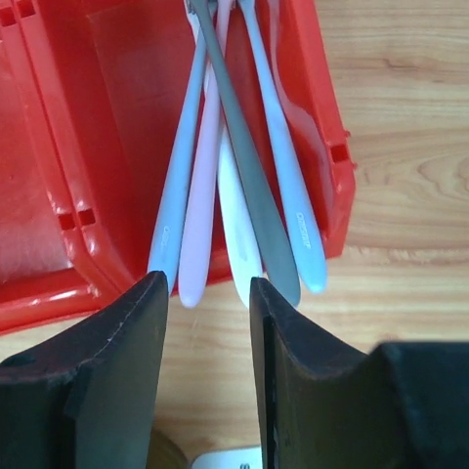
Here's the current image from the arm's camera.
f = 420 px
* **the toothbrush at [301, 222] side relative to gripper (left/right):** Right.
* **the toothbrush at [301, 222] along-axis offset from the fingertips:** 6 centimetres.
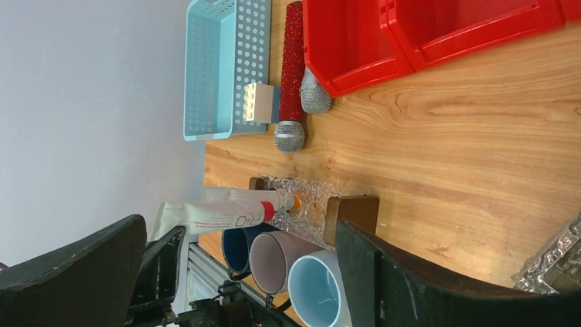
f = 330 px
* **the brown end block at [354, 208] side relative to gripper (left/right):** Right.
* **the brown end block at [354, 208] along-axis offset from the fingertips:** 15 centimetres.
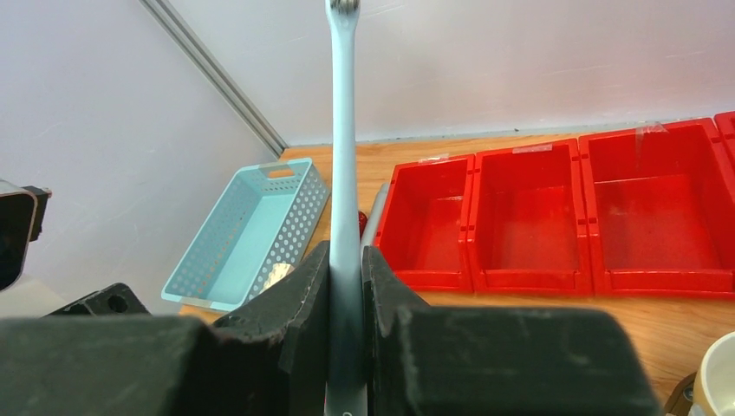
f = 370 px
* **the yellow mug side relative to gripper (left/right):** Right.
